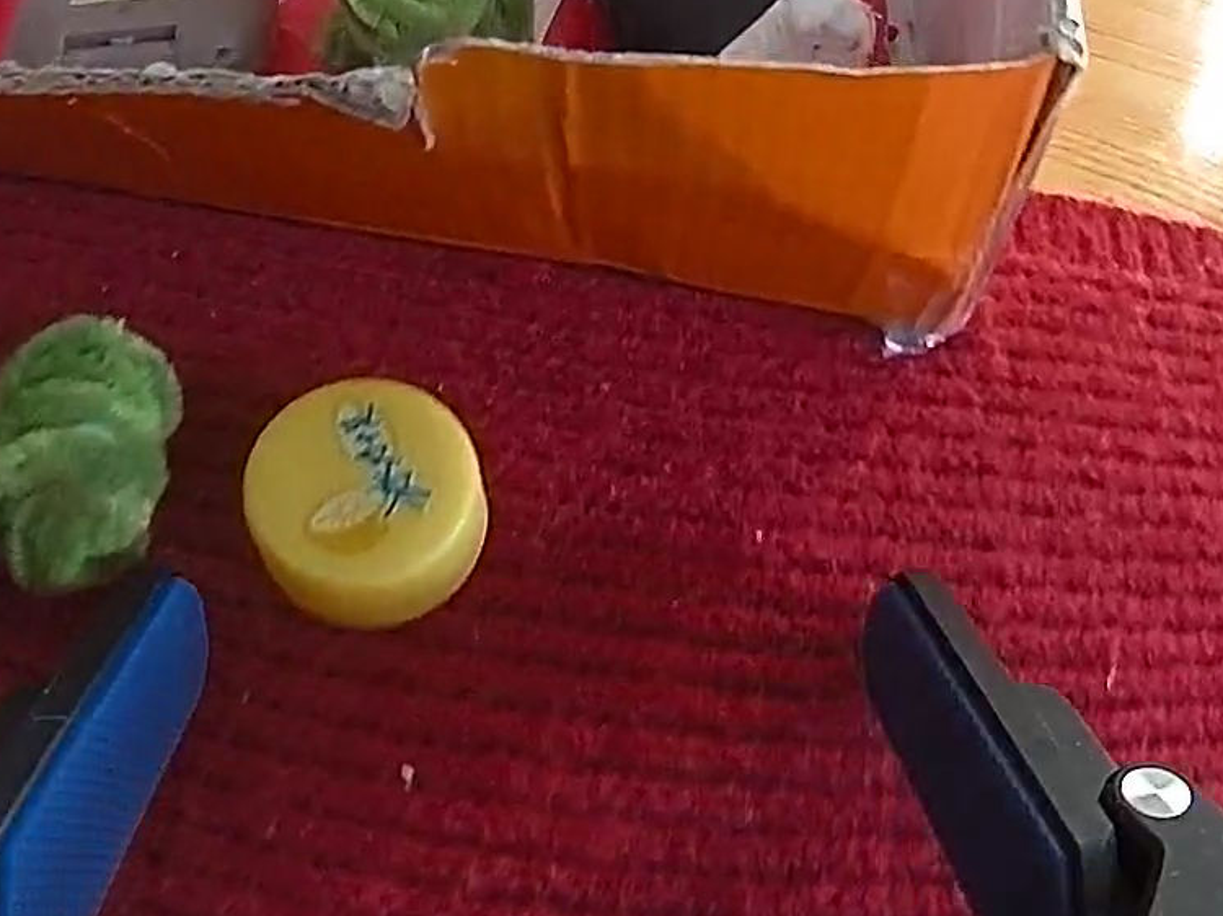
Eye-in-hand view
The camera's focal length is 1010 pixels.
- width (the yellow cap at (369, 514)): 1.1 inches
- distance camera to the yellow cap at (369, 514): 4.5 inches
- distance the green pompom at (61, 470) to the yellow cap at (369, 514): 1.4 inches
